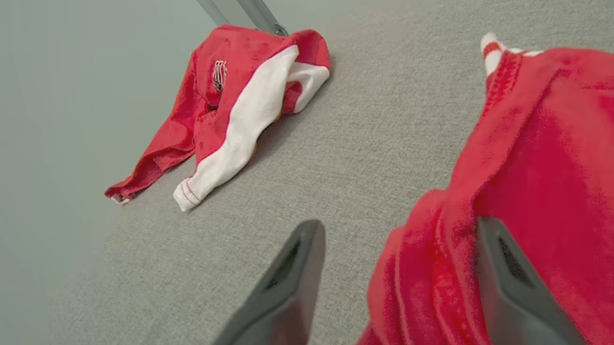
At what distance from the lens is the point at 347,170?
269mm

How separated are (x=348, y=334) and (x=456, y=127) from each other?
0.128 meters

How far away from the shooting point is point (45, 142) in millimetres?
911

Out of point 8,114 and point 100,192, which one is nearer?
point 8,114

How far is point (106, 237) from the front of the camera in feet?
1.447

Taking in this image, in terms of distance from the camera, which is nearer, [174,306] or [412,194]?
[412,194]

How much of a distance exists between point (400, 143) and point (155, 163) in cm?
28.1

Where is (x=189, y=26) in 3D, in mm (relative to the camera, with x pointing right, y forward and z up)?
(-254, 1033, 321)

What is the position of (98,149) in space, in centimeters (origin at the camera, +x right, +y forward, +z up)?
(-41.7, 96.4, 4.3)

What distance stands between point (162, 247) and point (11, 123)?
690mm

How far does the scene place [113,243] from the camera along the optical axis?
1.377 ft

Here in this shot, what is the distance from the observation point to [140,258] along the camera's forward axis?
0.362 metres

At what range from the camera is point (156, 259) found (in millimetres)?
342

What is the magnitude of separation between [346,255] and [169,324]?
12.8 centimetres

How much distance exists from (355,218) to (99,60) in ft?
2.837

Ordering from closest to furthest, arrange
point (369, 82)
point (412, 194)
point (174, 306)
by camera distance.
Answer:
point (412, 194), point (174, 306), point (369, 82)

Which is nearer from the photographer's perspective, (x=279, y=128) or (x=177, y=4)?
(x=279, y=128)

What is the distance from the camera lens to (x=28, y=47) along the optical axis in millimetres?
873

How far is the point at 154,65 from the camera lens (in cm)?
100.1

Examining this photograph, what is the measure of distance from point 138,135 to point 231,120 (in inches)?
28.59

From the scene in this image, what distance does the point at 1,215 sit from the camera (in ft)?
2.917

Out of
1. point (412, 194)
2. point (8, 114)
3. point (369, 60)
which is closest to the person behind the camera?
point (412, 194)

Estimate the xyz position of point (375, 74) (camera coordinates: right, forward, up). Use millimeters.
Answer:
(56, 347, 78)
